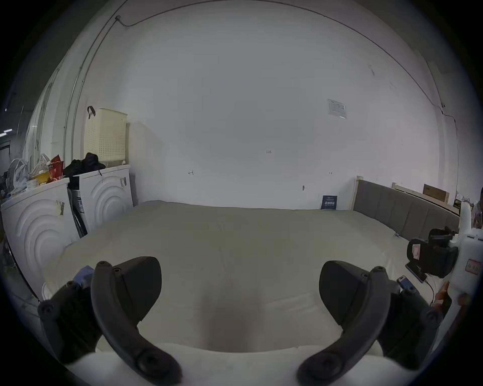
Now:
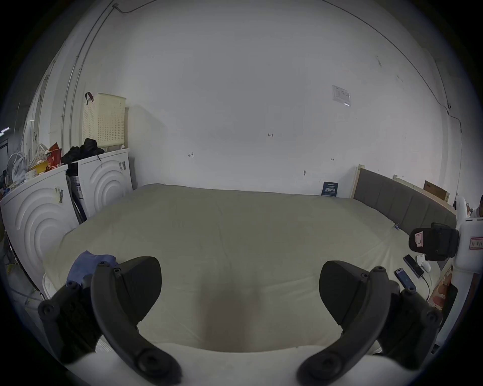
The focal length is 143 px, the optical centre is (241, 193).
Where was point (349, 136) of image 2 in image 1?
[345, 148]
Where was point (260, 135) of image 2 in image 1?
[258, 152]
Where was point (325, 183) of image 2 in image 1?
[324, 197]
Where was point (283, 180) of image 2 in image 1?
[282, 195]
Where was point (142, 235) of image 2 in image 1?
[143, 251]
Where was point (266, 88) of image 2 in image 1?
[263, 105]
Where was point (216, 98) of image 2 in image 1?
[215, 116]
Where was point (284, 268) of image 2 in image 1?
[284, 283]
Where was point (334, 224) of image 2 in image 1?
[334, 237]
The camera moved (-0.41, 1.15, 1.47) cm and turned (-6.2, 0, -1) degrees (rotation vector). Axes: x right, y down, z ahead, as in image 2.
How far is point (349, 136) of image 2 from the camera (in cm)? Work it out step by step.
Same point in image 1: (345, 148)
Lens distortion: too large to triangulate
Depth by eye ~ 103.9 cm
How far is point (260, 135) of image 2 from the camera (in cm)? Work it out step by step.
Same point in image 1: (258, 152)
Lens distortion: small
Corrected for the turn = (258, 152) rotated by (6.2, 0, 1) degrees = (260, 135)
Disparity in x = 260 - 260 = 0 px, too small to triangulate
Depth by eye ~ 106.9 cm
